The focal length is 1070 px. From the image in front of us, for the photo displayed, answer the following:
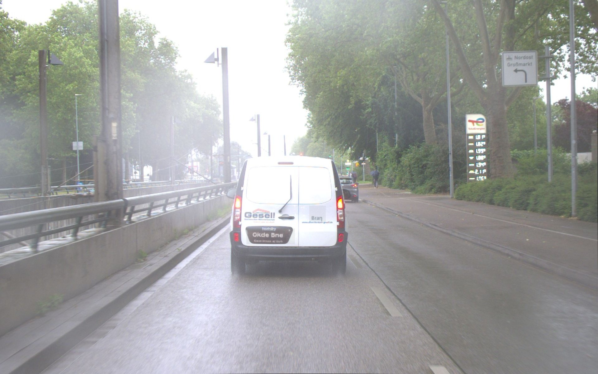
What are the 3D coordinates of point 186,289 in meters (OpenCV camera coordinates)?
(-1.44, 1.37, 13.87)

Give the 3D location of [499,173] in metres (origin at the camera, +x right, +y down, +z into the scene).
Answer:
(9.36, -0.45, 49.27)

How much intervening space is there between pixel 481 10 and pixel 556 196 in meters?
31.1

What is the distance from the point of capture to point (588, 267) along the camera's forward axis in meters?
16.1

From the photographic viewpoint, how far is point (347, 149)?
15.0 metres

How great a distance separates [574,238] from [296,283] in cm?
964

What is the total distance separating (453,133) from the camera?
67.1 meters

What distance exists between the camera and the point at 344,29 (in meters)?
68.4

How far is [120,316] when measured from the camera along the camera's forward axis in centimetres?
1139

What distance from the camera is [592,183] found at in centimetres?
3359

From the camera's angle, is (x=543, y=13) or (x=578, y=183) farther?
(x=543, y=13)

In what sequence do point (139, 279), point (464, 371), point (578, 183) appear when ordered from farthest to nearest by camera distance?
point (578, 183)
point (139, 279)
point (464, 371)

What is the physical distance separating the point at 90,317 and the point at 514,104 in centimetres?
4146

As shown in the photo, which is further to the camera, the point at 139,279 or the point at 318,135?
the point at 318,135

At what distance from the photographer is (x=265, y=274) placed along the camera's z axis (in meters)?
16.1

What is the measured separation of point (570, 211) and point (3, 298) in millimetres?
25801

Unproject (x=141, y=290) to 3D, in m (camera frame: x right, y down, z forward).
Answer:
(-1.89, 1.29, 12.96)

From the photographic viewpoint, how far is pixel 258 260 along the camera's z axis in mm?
14935

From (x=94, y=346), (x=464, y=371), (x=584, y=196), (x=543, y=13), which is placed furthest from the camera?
(x=543, y=13)

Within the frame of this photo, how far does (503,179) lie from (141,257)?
102 feet

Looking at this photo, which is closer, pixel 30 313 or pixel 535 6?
pixel 30 313

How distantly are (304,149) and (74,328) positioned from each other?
618 centimetres

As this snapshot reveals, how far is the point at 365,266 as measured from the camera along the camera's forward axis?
57.1 ft
